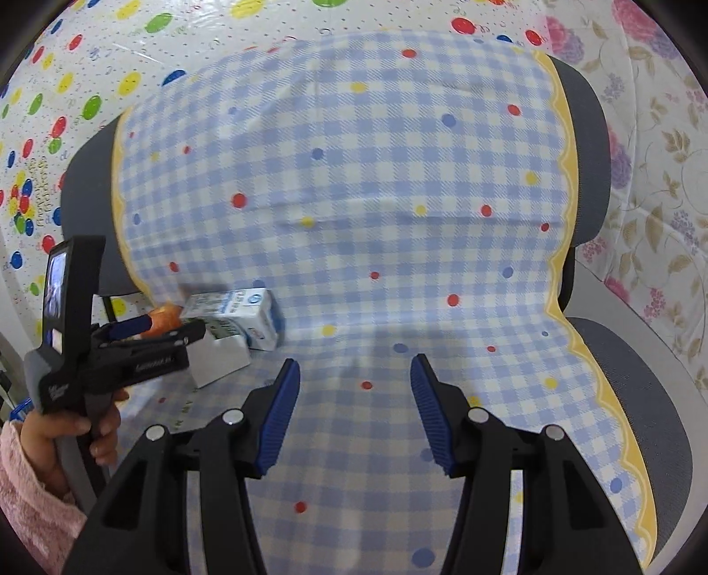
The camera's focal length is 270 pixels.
Where in the image do you see a carton, and how far from the camera (in cm)?
Answer: <248, 313>, 26.0 cm
